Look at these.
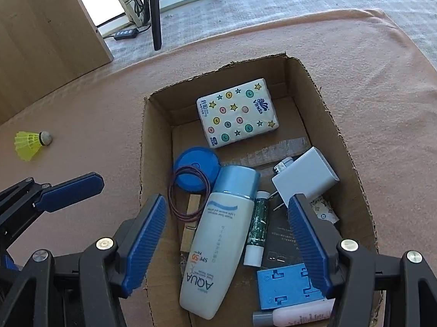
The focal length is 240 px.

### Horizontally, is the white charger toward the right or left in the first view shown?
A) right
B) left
A) right

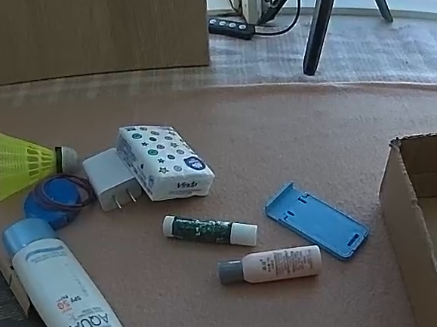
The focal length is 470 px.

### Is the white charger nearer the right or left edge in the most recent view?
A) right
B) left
B) left

